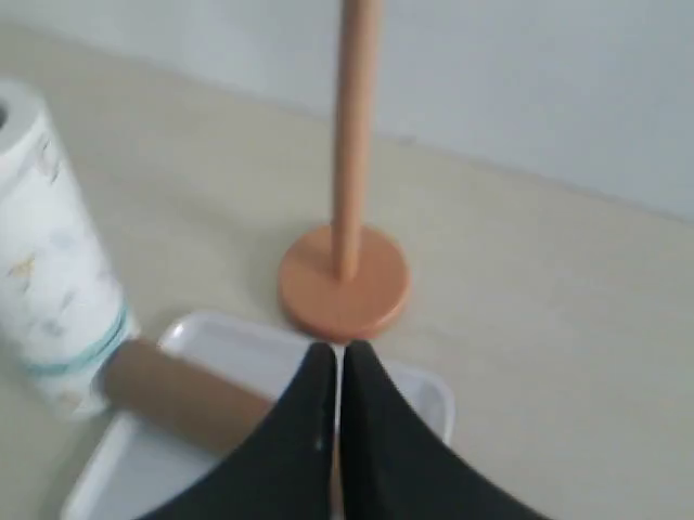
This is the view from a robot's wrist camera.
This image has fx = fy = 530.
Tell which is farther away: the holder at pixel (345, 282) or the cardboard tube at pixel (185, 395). The holder.
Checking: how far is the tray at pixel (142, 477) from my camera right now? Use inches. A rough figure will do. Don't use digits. Sixteen inches.
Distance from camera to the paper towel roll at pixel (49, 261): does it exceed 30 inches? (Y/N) N.
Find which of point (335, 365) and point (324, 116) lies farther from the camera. Point (324, 116).
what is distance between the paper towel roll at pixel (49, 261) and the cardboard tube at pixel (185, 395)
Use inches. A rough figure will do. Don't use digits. Six inches.
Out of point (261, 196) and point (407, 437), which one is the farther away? Point (261, 196).
